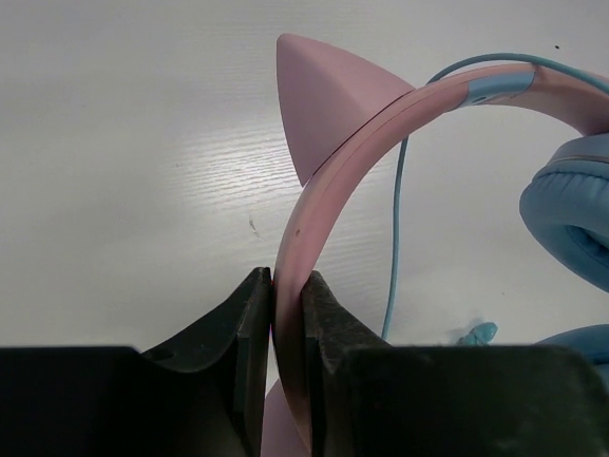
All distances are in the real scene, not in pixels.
pixel 141,48–pixel 96,11 distance: 4.0 centimetres.
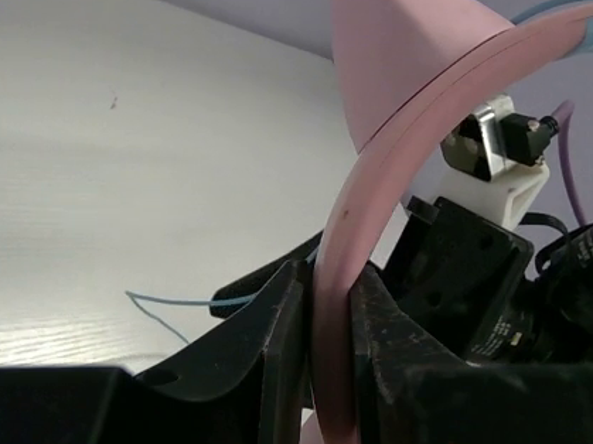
pixel 139,92–pixel 491,355 distance: 47.1 centimetres.
